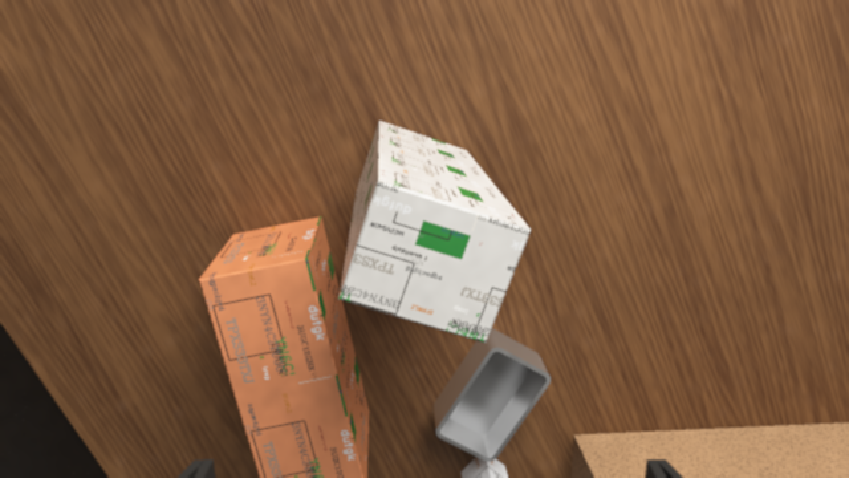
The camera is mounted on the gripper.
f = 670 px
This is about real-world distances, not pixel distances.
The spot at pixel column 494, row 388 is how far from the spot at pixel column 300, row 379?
6.4 inches

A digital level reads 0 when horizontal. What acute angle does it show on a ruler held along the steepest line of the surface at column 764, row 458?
90 degrees

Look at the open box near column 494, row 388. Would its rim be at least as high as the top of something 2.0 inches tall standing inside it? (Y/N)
N

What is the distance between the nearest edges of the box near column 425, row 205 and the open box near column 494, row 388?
3.4 inches

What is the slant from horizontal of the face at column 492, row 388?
0 degrees

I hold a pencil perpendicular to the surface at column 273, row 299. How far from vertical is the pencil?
0 degrees

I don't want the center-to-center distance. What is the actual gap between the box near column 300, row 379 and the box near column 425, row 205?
1.1 inches

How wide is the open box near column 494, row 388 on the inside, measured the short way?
1.7 inches

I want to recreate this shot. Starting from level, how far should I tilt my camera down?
73 degrees

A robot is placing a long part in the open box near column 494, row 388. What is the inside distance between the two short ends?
2.8 inches

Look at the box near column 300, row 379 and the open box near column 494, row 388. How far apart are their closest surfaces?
1.8 inches

